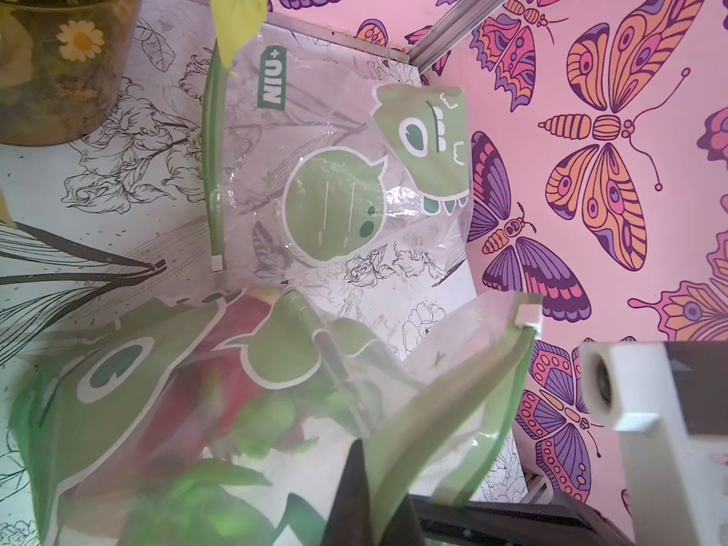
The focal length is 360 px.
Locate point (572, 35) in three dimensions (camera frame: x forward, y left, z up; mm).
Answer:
(483, -291, 311)

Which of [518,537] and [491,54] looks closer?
[518,537]

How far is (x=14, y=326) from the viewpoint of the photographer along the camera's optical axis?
0.908ft

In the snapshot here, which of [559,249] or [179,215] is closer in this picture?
[179,215]

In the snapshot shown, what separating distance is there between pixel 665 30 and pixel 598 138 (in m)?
0.126

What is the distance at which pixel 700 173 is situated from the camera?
1.328ft

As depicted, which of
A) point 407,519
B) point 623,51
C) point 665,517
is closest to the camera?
point 407,519

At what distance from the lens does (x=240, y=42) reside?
179 millimetres

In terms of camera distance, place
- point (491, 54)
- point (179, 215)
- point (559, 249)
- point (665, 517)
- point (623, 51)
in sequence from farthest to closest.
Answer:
point (491, 54)
point (559, 249)
point (623, 51)
point (179, 215)
point (665, 517)

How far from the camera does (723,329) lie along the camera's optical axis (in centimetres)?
41.1

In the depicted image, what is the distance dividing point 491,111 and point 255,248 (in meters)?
0.450

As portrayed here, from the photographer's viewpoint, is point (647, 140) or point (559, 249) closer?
point (647, 140)

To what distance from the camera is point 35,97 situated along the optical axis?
24.9 cm

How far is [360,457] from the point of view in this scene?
3.46 inches

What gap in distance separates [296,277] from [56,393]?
0.227 meters

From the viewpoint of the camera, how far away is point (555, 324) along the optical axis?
0.564 m

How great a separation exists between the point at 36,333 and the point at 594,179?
2.057 feet

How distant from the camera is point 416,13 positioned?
56.6 cm

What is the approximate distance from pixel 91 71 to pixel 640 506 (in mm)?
383

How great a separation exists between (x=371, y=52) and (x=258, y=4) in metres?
0.473

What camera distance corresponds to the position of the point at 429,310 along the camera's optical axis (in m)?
0.540

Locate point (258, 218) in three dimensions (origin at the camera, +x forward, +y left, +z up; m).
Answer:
(0.401, 0.116, 0.057)

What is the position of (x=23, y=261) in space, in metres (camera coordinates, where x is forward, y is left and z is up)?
(0.285, 0.261, 0.009)
